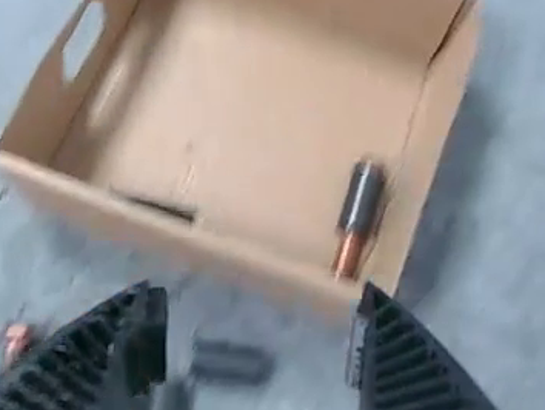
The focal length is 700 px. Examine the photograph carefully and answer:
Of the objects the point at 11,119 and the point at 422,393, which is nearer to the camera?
the point at 422,393

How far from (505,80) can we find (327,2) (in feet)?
0.36

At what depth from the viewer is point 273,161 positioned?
15.29 inches

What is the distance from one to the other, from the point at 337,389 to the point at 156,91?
191 millimetres

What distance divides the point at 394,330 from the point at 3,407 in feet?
0.21

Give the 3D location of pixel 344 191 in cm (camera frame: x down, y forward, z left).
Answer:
(-0.7, 38.4, -3.9)

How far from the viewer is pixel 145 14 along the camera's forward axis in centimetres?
41.5

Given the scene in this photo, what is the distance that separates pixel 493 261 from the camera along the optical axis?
378mm

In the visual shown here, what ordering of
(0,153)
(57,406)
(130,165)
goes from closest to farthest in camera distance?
(57,406) < (0,153) < (130,165)

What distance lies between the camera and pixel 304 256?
37.1 centimetres

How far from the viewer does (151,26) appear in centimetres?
41.3

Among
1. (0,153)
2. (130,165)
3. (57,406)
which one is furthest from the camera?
(130,165)

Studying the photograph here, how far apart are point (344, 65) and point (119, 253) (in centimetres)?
16.8

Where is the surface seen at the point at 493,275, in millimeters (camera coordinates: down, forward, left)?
(36, 375, -114)

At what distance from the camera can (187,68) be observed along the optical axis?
1.329ft

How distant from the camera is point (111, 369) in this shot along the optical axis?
104 mm

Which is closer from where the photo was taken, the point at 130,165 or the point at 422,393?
the point at 422,393

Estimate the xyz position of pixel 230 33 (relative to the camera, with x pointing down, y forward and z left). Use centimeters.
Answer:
(-10.2, 41.4, 2.5)

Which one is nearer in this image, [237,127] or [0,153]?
[0,153]

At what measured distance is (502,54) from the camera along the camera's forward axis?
417 millimetres

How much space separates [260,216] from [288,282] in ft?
0.21

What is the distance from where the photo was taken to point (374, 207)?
0.37 m

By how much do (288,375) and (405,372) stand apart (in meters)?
0.25
